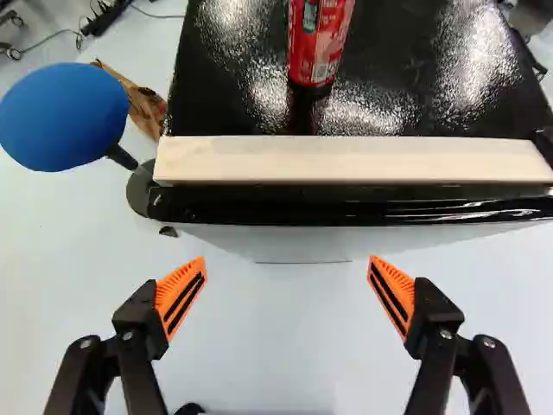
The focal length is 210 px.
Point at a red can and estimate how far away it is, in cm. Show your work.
Position in the image: (320, 43)
Opposite edges: (288, 43), (344, 43)
Apparent size = 344 − 288 = 56 px
Real size ≈ 5.5 cm
Distance = focal length × real size / apparent size = 210 × 5.5 / 56 = 20.6 cm
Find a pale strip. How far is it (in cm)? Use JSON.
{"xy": [353, 160], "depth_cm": 21.1}
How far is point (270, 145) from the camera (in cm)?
21.3
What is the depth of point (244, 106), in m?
0.227
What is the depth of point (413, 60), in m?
0.252
